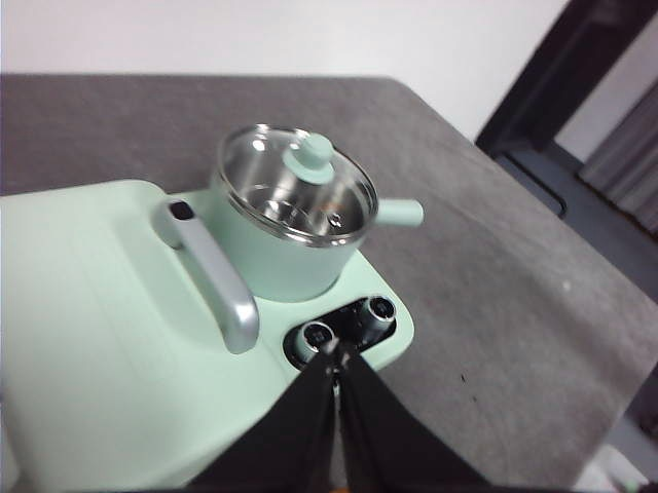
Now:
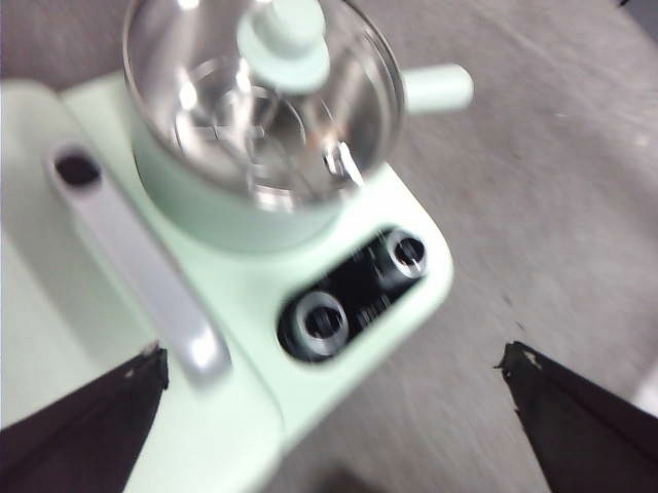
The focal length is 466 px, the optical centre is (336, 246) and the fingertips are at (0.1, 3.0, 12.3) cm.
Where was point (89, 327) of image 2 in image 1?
[169, 308]
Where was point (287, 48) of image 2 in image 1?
[312, 162]
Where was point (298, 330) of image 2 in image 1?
[299, 341]
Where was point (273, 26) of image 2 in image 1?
[306, 148]
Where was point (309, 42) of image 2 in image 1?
[324, 159]
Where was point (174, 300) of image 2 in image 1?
[231, 281]
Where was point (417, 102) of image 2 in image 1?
[386, 216]
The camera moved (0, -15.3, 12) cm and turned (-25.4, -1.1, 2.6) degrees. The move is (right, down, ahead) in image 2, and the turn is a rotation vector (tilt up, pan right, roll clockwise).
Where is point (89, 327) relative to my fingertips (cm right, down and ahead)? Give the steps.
Match in image 1: (169, 308)
Lens distortion: small
With the camera's turn undone = (169, 308) rotated by (25.4, 1.1, -2.6) degrees = (171, 104)
Shift in y = 104 - 327 = -223 px
Pixels from centre = 104 - 246 = -142 px
Depth = (focal length * move down - pixels from centre * move ahead) / shift = (466 * (-15.3) - (-142) * 12) / (-223) = (-7129.8 - (-1704)) / (-223) = -5425.8 / (-223) = 24.3 cm
Right of the camera = (x - centre x) * depth / focal length = (89 - 336) * 24.3 / 466 = -12.9 cm
Down from the camera = (y - centre y) * depth / focal length = (327 - 246) * 24.3 / 466 = 4.2 cm
From the fingertips = (right, down, depth) - fingertips = (-12.9, 4.2, 24.3) - (0.1, 3.0, 12.3) = (-13.0, 1.2, 12.0) cm
Would closing now pinch that exact spot? no
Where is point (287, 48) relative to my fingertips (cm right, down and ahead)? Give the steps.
Match in image 1: (312, 162)
Lens distortion: small
With the camera's turn undone = (312, 162) rotated by (25.4, 1.1, -2.6) degrees = (307, -86)
Shift in y = -86 - 48 = -134 px
Pixels from centre = -86 - 246 = -332 px
Depth = (focal length * move down - pixels from centre * move ahead) / shift = (466 * (-15.3) - (-332) * 12) / (-134) = (-7129.8 - (-3984)) / (-134) = -3145.8 / (-134) = 23.5 cm
Right of the camera = (x - centre x) * depth / focal length = (287 - 336) * 23.5 / 466 = -2.5 cm
Down from the camera = (y - centre y) * depth / focal length = (48 - 246) * 23.5 / 466 = -10.0 cm
From the fingertips = (right, down, depth) - fingertips = (-2.5, -10.0, 23.5) - (0.1, 3.0, 12.3) = (-2.6, -13.0, 11.2) cm
Would closing now pinch that exact spot? no
